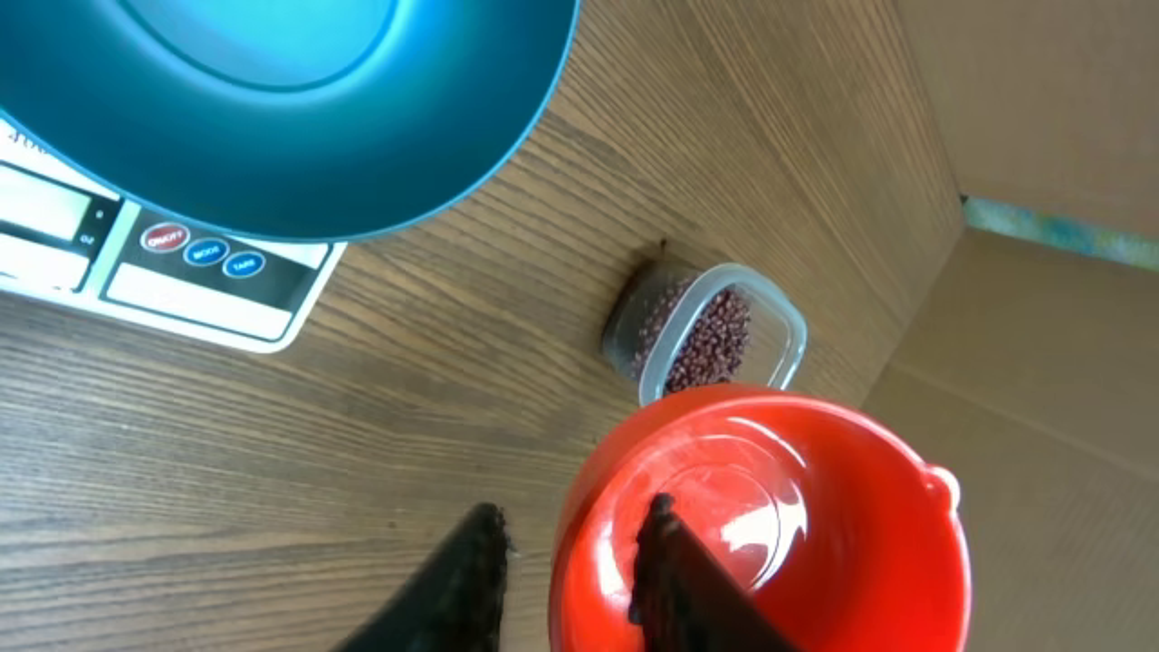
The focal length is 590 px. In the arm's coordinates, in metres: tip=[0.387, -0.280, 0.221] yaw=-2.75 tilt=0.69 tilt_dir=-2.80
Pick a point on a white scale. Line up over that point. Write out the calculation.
White scale: at (98, 256)
Where the gripper would land: (241, 212)
Offset right in the image: about -0.052 m
Offset up in the image: about -0.003 m
Image right, in the arm's axes = (cos(yaw), sin(yaw)) = (cos(-2.75), sin(-2.75)) = (-0.924, -0.382)
Image up, in the arm's axes = (-sin(yaw), cos(yaw)) = (0.382, -0.924)
Move = offset right * image right + offset up * image up = -0.052 * (-0.924, -0.382) + (-0.003) * (0.382, -0.924) = (0.047, 0.023) m
Goal = tip + move = (0.387, -0.280) + (0.047, 0.023) = (0.434, -0.257) m
Length of the move = sqrt(0.047^2 + 0.023^2) = 0.052 m
Lined up to begin with (within 0.02 m)? 0.052 >= 0.02, so no
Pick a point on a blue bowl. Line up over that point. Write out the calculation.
Blue bowl: at (287, 118)
Where the gripper would land: (241, 212)
Offset right in the image: about 0.015 m
Offset up in the image: about 0.041 m
Image right, in the arm's axes = (cos(yaw), sin(yaw)) = (cos(-2.75), sin(-2.75)) = (-0.924, -0.382)
Image up, in the arm's axes = (-sin(yaw), cos(yaw)) = (0.382, -0.924)
Move = offset right * image right + offset up * image up = 0.015 * (-0.924, -0.382) + 0.041 * (0.382, -0.924) = (0.002, -0.044) m
Goal = tip + move = (0.387, -0.280) + (0.002, -0.044) = (0.389, -0.324) m
Length of the move = sqrt(0.002^2 + (-0.044)^2) = 0.044 m
Lined up to begin with (within 0.02 m)? 0.044 >= 0.02, so no
